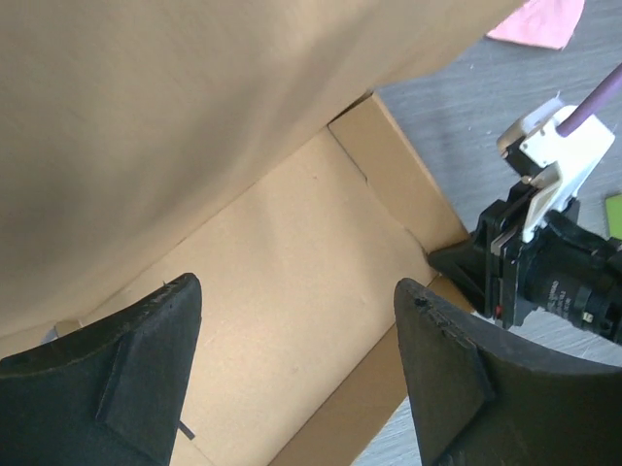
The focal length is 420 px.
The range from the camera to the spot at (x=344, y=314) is 37.9 centimetres.
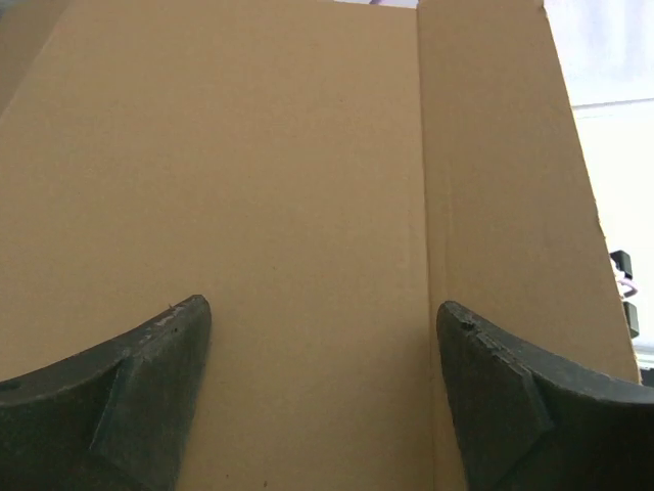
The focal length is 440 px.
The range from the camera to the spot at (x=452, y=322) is 12.3 centimetres.
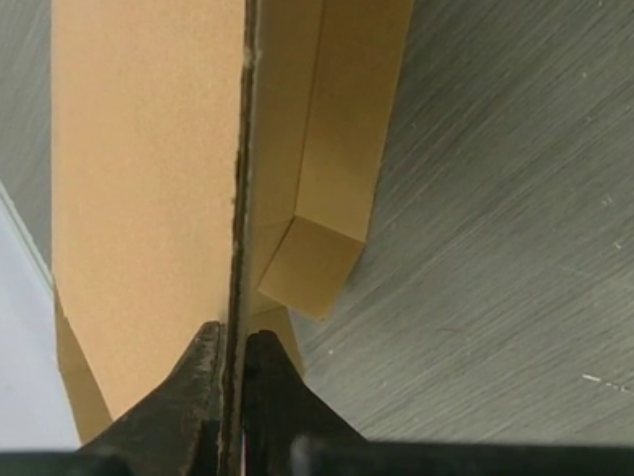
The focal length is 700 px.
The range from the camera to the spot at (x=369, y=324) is 46.7 centimetres.
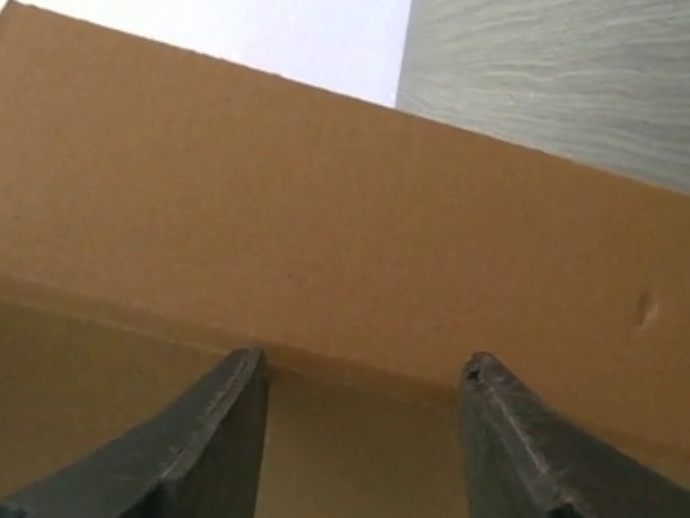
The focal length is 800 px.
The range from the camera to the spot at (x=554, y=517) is 7.2 centimetres.
